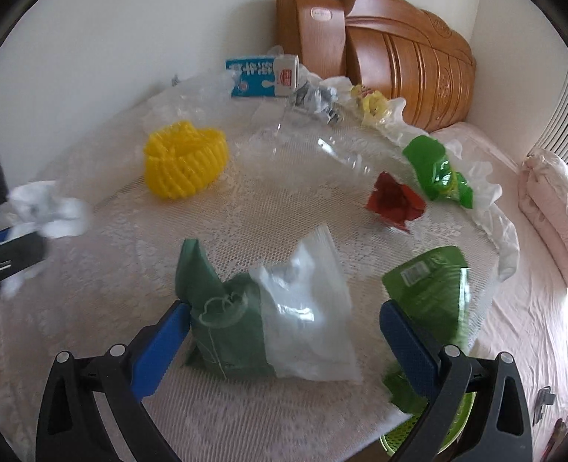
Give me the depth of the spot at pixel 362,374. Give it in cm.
11.5 cm
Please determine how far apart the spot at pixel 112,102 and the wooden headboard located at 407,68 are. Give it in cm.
79.1 cm
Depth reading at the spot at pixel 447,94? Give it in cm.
70.5 cm
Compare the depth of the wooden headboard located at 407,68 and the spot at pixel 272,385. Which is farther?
the wooden headboard located at 407,68
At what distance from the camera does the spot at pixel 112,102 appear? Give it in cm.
30.9 cm
